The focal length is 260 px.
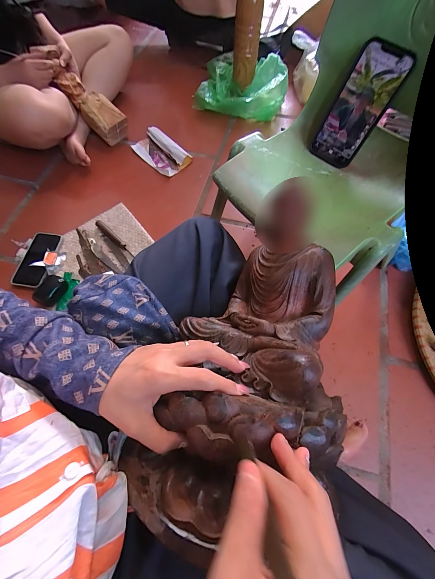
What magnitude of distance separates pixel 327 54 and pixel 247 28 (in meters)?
0.530

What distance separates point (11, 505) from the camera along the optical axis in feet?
0.620

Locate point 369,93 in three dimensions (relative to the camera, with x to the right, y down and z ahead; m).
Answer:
(0.231, -0.299, 0.388)

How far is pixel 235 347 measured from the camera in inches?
11.77

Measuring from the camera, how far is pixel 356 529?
10.12 inches

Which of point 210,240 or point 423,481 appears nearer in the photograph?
point 210,240

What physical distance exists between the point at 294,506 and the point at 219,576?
5.1cm

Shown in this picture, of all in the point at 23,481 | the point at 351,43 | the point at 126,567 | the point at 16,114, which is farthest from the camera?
the point at 16,114

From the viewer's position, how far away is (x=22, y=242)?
677mm

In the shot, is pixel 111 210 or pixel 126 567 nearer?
pixel 126 567

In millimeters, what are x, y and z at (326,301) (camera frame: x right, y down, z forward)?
(127, 13, 297)

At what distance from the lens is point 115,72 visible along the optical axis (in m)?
0.952

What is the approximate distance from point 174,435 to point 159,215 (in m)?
0.687

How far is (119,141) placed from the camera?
2.809 feet

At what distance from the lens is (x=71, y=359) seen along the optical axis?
0.797ft

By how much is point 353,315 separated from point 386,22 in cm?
49.4

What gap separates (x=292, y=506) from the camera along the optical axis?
14.4 cm

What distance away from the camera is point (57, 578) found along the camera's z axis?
0.563 feet

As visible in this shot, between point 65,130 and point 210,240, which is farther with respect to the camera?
point 65,130

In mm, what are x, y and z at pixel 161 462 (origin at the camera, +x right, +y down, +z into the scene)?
(-54, 166, 244)

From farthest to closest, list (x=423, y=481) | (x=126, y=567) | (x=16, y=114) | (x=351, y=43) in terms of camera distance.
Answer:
1. (x=16, y=114)
2. (x=423, y=481)
3. (x=351, y=43)
4. (x=126, y=567)

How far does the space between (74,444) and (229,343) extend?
178 mm

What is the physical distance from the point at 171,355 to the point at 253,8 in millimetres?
972
